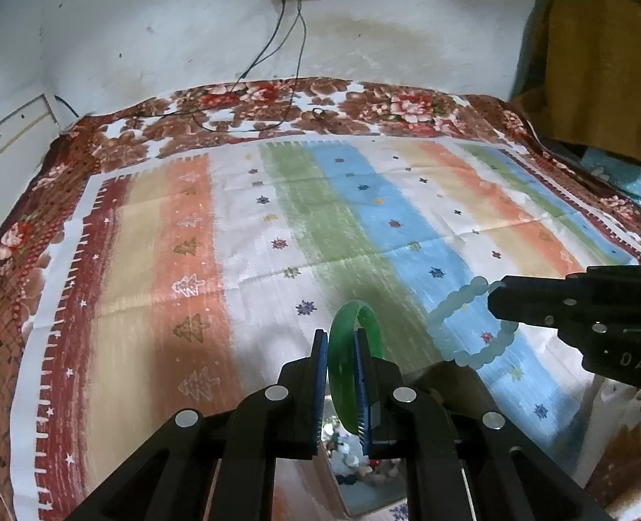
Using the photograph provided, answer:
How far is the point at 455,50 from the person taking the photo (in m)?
0.944

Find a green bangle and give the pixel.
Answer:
[342, 366]

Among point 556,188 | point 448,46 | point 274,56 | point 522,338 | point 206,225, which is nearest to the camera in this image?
point 522,338

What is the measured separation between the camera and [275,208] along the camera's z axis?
471 mm

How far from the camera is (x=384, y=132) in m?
0.801

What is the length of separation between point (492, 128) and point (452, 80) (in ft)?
0.999

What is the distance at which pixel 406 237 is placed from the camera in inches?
17.39

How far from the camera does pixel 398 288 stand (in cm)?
36.5

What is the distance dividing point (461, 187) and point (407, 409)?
0.636 meters

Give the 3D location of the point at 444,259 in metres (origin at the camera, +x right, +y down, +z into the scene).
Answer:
(0.188, -0.003, 0.412)

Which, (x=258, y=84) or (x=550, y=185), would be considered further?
(x=258, y=84)

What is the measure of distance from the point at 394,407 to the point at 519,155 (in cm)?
118.9

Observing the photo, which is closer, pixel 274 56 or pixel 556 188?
pixel 556 188

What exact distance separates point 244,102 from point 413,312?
0.861 metres

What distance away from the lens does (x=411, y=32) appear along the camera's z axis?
2.854 ft

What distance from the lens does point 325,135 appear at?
726mm

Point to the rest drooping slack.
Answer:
(468, 325)

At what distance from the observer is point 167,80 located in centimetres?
79.7

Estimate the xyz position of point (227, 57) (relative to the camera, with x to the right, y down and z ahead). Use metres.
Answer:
(-0.345, -0.724, 0.811)
